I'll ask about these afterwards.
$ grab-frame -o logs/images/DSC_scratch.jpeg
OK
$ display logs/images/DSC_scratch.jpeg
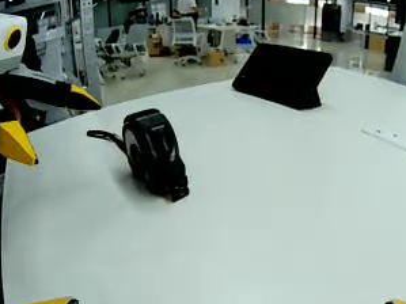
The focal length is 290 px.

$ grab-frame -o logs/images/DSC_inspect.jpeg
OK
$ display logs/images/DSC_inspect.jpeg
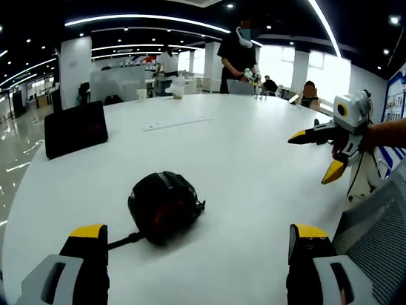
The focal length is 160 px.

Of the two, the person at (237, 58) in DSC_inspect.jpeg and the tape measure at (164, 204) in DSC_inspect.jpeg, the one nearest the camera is the tape measure.
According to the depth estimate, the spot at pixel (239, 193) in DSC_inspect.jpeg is 0.3 m from the camera.
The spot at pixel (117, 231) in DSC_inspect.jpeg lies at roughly 0.2 m from the camera.
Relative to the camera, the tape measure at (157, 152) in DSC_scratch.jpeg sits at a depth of 0.3 m.
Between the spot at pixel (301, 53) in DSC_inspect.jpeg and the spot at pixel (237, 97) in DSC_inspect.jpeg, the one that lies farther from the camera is the spot at pixel (301, 53) in DSC_inspect.jpeg.
